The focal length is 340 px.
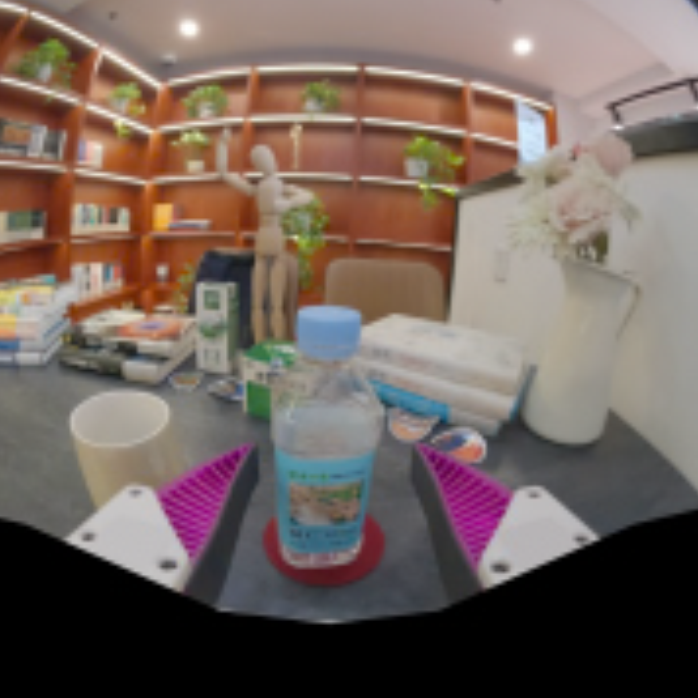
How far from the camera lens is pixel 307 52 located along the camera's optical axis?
1.683 meters

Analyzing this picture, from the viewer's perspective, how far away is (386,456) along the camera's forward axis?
35.1 centimetres

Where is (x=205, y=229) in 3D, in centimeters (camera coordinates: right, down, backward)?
(-102.5, -84.1, -219.6)

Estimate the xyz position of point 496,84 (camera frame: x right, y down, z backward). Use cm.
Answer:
(111.6, -186.3, -173.6)

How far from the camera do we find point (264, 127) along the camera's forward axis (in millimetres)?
1996

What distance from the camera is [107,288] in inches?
74.54

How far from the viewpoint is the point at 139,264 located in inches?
88.32

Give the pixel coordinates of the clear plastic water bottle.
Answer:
(327, 456)

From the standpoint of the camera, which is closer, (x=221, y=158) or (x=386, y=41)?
(x=221, y=158)

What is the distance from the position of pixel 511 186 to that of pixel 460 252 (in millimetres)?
488

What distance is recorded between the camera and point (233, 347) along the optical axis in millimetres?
496

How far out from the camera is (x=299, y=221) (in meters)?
2.082

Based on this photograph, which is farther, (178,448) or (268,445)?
(268,445)

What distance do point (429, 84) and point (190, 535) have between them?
8.877ft

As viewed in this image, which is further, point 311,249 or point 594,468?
point 311,249

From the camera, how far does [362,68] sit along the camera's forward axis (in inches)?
67.93

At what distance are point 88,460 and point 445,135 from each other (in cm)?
256.6

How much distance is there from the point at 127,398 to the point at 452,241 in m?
1.439
